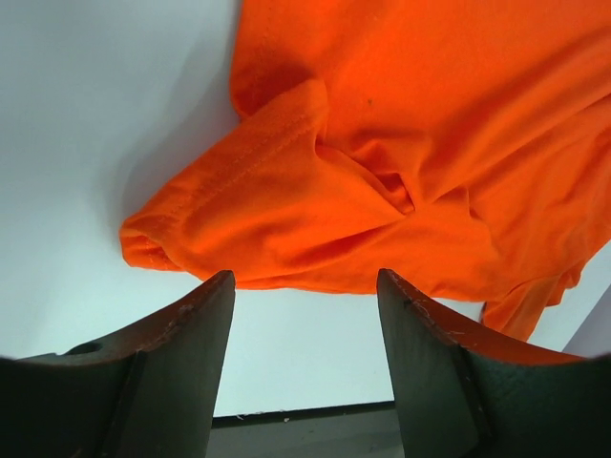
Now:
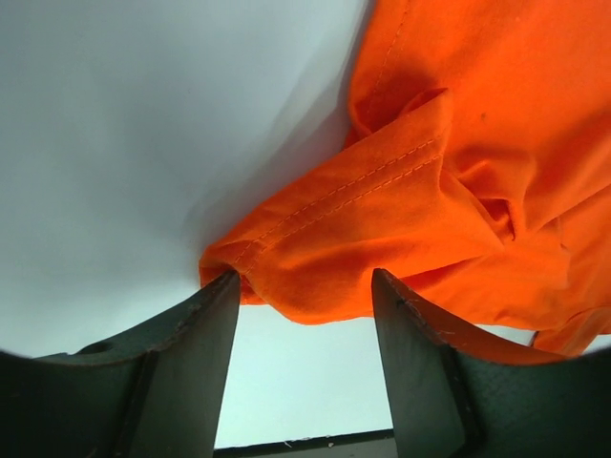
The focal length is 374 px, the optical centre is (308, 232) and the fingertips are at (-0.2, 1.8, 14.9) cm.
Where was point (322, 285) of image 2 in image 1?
[230, 251]
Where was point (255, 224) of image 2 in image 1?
[165, 199]
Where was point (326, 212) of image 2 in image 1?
[226, 184]
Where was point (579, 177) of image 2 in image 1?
[469, 153]
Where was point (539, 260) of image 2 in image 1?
[458, 233]
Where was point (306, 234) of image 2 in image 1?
[212, 206]
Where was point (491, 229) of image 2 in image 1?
[385, 200]
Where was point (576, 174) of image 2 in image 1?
[466, 149]
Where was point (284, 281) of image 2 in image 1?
[196, 250]
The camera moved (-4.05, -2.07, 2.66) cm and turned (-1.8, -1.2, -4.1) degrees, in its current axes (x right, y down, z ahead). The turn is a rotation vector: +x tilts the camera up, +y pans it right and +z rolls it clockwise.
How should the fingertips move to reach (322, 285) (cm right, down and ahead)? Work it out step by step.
In image 1: (230, 251)
Lens distortion: small
Without the rotation = (230, 251) rotated by (1.8, 1.2, 4.1) degrees = (237, 234)
Parallax in x = 237 - 322 = -85 px
Pixels from centre = 237 - 308 = -71 px
Depth = (focal length · move right - pixels from centre · move ahead) / parallax = (374 · (-4.05) - (-71) · 2.66) / (-85) = (-1514.7 - (-188.86)) / (-85) = -1325.84 / (-85) = 15.6 cm
Right of the camera = (x - centre x) · depth / focal length = (322 - 308) · 15.6 / 374 = 0.6 cm
Down from the camera = (y - centre y) · depth / focal length = (285 - 232) · 15.6 / 374 = 2.2 cm
From the fingertips = (right, down, depth) - fingertips = (0.6, 2.2, 15.6) - (-0.2, 1.8, 14.9) = (0.8, 0.4, 0.7) cm
Between the fingers? yes
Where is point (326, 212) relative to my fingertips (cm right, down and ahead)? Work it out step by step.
In image 1: (226, 184)
Lens distortion: small
Without the rotation = (226, 184) rotated by (1.8, 1.2, 4.1) degrees = (238, 167)
Parallax in x = 238 - 326 = -88 px
Pixels from centre = 238 - 308 = -70 px
Depth = (focal length · move right - pixels from centre · move ahead) / parallax = (374 · (-4.05) - (-70) · 2.66) / (-88) = (-1514.7 - (-186.2)) / (-88) = -1328.5 / (-88) = 15.1 cm
Right of the camera = (x - centre x) · depth / focal length = (326 - 308) · 15.1 / 374 = 0.7 cm
Down from the camera = (y - centre y) · depth / focal length = (212 - 232) · 15.1 / 374 = -0.8 cm
From the fingertips = (right, down, depth) - fingertips = (0.7, -0.8, 15.1) - (-0.2, 1.8, 14.9) = (0.9, -2.6, 0.2) cm
Between the fingers? no
